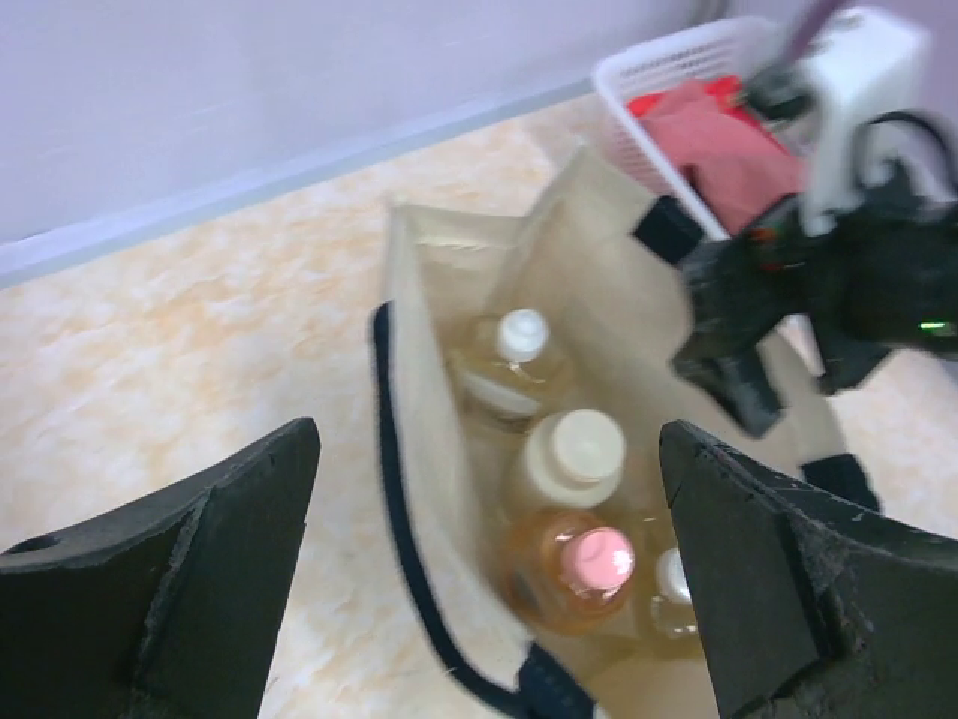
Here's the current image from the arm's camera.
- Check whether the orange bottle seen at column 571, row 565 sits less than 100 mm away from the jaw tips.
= No.
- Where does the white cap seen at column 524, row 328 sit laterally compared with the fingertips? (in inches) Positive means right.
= 0.8
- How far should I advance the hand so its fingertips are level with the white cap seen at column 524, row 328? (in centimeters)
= 17.0
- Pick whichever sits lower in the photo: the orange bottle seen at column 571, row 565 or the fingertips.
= The orange bottle seen at column 571, row 565.
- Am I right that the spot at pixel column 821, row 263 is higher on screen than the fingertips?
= Yes.
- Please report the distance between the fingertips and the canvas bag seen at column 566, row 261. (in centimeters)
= 28.5
